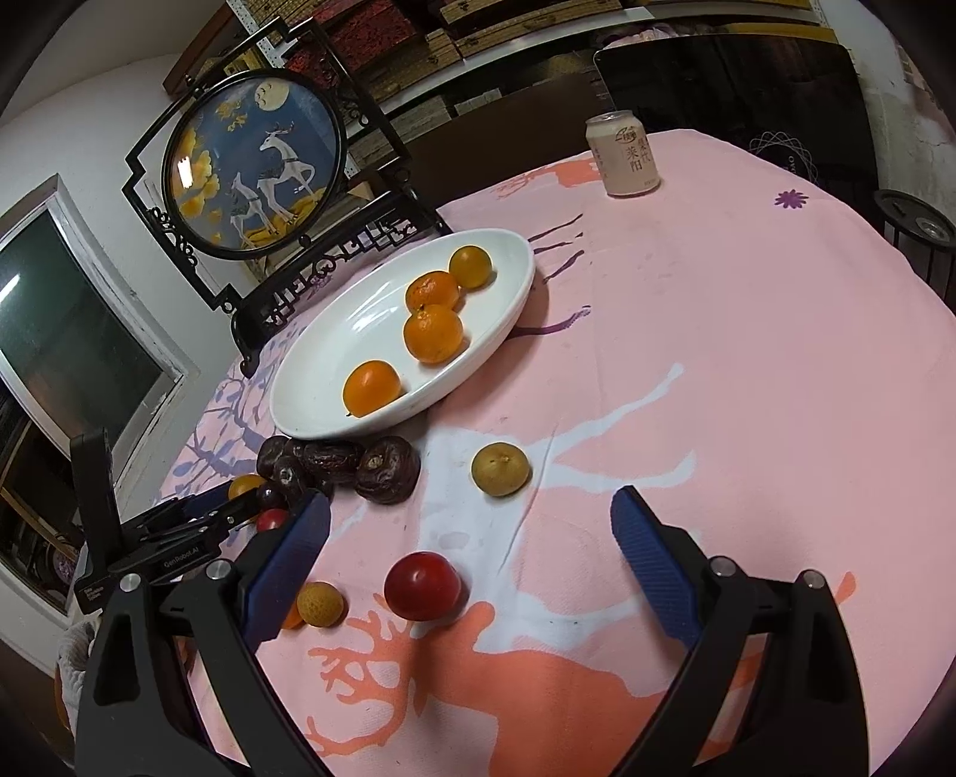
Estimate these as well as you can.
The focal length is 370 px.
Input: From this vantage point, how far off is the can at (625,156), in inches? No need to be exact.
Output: 11in
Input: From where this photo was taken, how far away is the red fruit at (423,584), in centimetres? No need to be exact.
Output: 13cm
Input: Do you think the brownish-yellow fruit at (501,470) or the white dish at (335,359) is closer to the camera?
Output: the brownish-yellow fruit
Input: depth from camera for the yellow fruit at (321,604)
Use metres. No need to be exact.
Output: 0.15m
